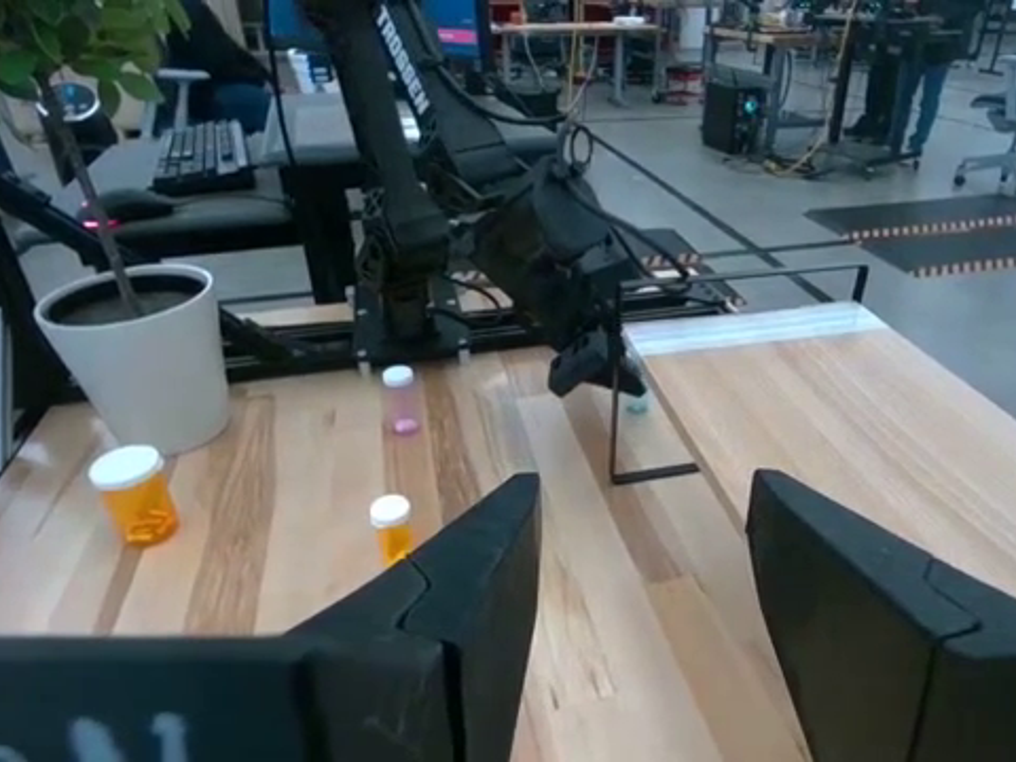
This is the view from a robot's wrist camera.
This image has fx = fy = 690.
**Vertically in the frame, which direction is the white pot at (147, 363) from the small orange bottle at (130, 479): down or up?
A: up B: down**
A

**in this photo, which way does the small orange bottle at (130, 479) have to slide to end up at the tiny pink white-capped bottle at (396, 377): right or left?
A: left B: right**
B

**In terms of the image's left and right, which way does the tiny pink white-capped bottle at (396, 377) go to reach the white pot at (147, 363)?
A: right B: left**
B

